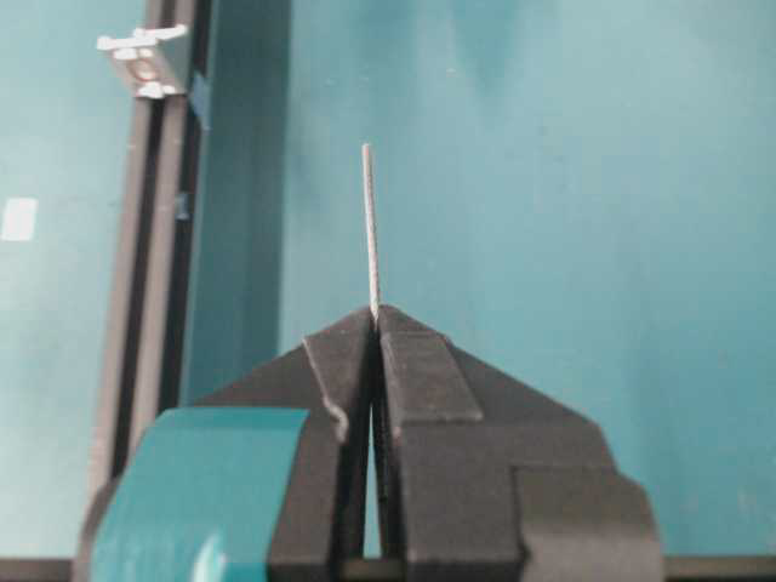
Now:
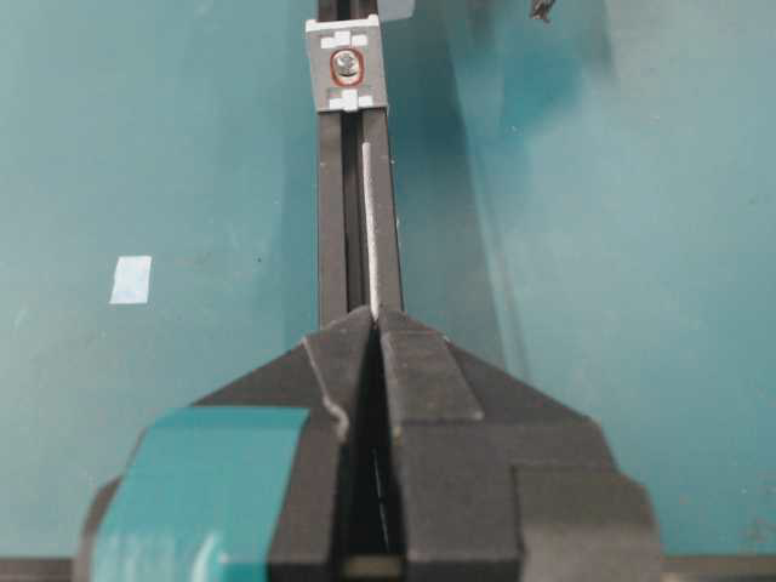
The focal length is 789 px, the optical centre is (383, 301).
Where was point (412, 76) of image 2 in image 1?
[252, 27]
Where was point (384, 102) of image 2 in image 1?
[184, 88]
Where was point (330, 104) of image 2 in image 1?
[140, 92]
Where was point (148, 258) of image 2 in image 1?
[32, 200]
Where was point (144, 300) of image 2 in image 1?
[30, 238]
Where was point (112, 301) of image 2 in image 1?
[4, 238]
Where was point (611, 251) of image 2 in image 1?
[381, 200]
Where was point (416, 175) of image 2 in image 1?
[241, 126]
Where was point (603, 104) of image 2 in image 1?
[406, 57]
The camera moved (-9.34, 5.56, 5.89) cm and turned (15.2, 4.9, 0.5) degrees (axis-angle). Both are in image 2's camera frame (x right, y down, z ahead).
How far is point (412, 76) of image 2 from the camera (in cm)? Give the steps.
In image 1: (252, 27)
Lens distortion: small
Without the rotation = (252, 27) rotated by (-15.2, -4.9, -0.5) degrees = (189, 245)
Parallax in x = 189 - 412 = -223 px
Pixels from centre = 189 - 383 = -194 px
Depth = (focal length * move right - pixels from centre * move ahead) / parallax = (789 * (-9.34) - (-194) * 5.89) / (-223) = (-7369.26 - (-1142.66)) / (-223) = -6226.6 / (-223) = 27.9 cm
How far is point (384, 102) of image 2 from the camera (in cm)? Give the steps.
In image 1: (184, 88)
Lens distortion: small
Without the rotation = (184, 88) rotated by (-15.2, -4.9, -0.5) degrees = (118, 302)
Parallax in x = 118 - 384 = -266 px
Pixels from centre = 118 - 383 = -265 px
Depth = (focal length * move right - pixels from centre * move ahead) / parallax = (789 * (-9.34) - (-265) * 5.89) / (-266) = (-7369.26 - (-1560.85)) / (-266) = -5808.41 / (-266) = 21.8 cm
